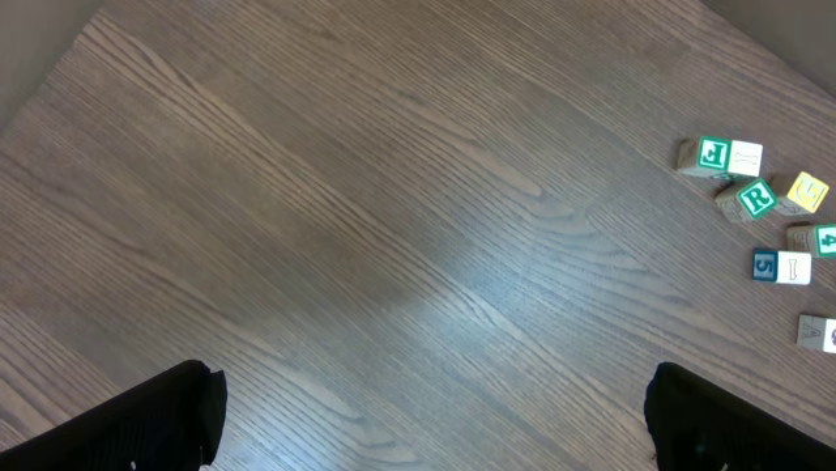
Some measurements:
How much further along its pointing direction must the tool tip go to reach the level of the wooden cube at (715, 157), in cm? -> 31.8 centimetres
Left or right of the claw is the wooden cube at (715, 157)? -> right
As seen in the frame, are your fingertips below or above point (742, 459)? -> above
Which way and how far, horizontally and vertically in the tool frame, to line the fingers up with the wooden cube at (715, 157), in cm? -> right by 27.7 centimetres / down by 3.5 centimetres
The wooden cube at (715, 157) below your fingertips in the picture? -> no
